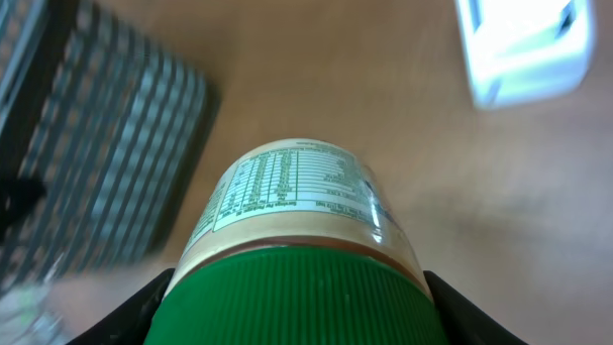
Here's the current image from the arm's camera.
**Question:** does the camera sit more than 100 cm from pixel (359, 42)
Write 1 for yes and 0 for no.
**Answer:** 0

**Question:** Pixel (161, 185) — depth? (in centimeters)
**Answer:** 51.8 cm

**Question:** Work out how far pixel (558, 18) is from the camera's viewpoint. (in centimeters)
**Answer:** 26.7 cm

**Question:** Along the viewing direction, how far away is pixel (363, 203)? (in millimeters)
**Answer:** 83 mm

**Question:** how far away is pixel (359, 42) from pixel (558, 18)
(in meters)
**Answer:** 0.237 m

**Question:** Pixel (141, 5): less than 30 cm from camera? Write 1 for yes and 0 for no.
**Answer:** 0

